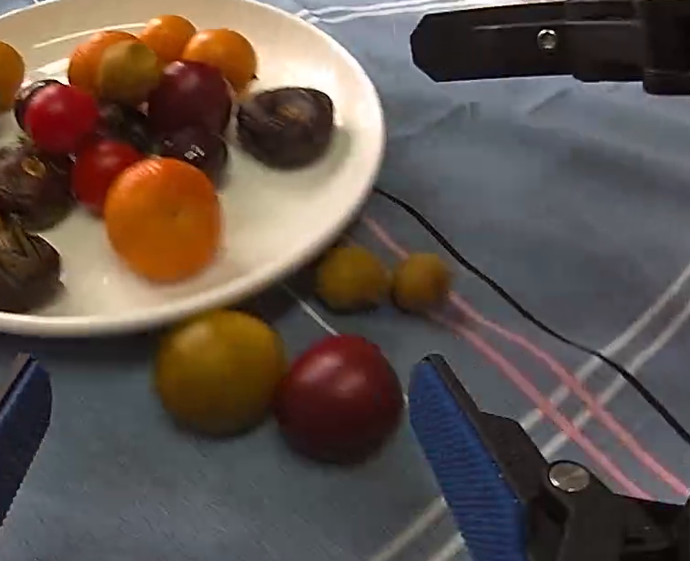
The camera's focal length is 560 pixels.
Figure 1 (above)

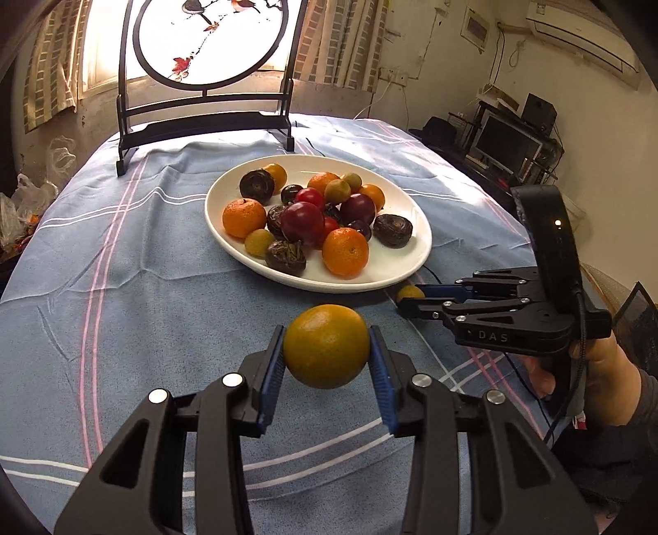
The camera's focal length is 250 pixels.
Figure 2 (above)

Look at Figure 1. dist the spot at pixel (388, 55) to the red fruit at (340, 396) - 0.266 m.
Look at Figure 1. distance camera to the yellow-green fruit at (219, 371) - 0.159 m.
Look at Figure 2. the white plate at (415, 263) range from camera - 0.229 m.
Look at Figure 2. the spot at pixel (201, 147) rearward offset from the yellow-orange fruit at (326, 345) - 0.309 m.
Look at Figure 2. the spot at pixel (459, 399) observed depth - 0.069 m.
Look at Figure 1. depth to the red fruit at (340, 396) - 0.159 m.
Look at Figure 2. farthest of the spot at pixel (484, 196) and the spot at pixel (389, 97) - The spot at pixel (389, 97).
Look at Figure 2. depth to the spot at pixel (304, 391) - 0.160 m.
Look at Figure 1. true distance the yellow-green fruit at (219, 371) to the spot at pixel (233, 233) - 0.080 m.
